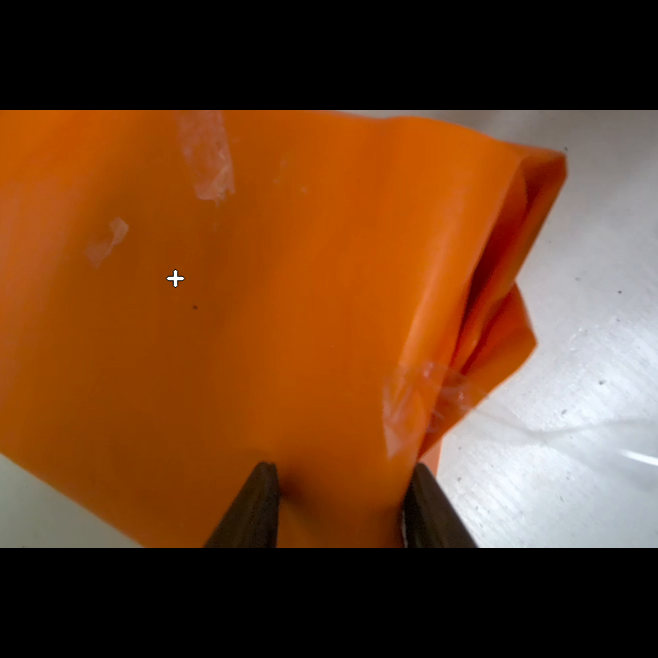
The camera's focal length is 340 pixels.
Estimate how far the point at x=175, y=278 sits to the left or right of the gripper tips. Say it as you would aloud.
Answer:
Left six centimetres
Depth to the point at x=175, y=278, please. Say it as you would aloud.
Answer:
Eleven centimetres
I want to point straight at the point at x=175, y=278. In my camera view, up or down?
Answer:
Up
